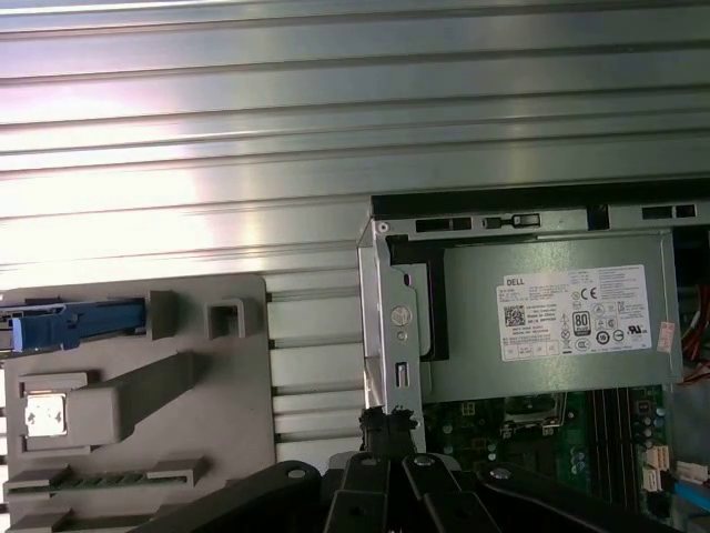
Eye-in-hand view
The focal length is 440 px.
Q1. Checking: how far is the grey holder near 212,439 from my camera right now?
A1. 36.0 centimeters.

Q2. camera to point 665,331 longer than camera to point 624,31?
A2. No.

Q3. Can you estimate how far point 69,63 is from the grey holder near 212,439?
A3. 34.0 centimeters.

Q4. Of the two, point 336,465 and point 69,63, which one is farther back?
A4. Point 69,63.

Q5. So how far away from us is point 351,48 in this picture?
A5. 37.6 centimeters.

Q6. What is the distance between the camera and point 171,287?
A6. 36.5 centimeters.

